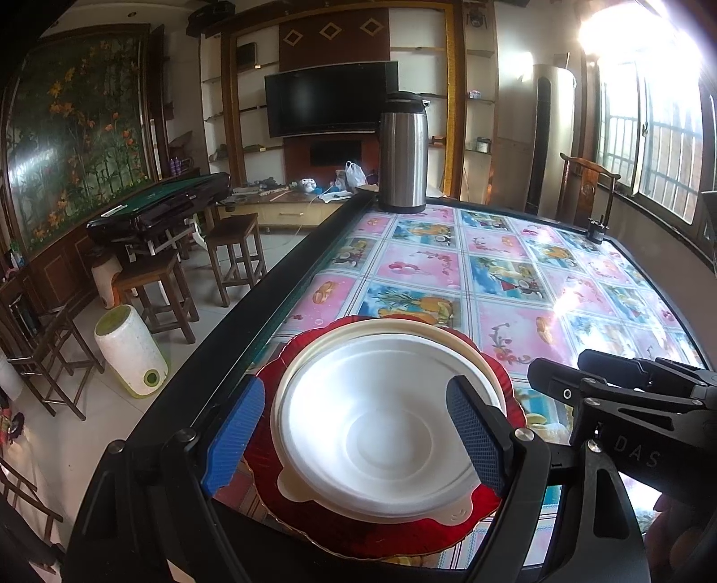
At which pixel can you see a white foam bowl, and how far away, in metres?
(386,431), 0.183 metres

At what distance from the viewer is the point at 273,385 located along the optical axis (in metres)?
0.194

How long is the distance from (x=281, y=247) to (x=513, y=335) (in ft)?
6.947

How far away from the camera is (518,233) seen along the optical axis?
0.570 metres

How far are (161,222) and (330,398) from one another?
1620mm

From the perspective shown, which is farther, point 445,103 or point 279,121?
point 279,121

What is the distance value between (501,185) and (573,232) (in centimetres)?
172.8

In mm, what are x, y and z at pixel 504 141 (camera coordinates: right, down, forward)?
(1256, -1362, 1785)

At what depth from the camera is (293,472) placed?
0.123 metres

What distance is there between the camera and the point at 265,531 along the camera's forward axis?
139mm

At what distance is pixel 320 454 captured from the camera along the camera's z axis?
0.146m

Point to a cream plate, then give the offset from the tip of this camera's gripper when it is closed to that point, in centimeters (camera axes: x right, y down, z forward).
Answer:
[466, 348], offset (8.2, -0.2, 5.9)

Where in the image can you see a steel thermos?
(402, 150)

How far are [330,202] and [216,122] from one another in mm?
1718

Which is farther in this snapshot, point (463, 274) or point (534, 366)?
point (463, 274)

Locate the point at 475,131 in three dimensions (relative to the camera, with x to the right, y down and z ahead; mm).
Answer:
(1016, -1456, 1847)

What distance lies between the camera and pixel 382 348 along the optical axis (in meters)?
0.201

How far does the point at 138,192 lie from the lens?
209.3 centimetres

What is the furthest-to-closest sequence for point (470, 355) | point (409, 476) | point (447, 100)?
point (447, 100), point (470, 355), point (409, 476)

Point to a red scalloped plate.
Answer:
(377,534)

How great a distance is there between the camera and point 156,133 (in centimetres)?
212.5

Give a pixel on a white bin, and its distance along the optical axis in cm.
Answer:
(130, 357), 93.0 cm
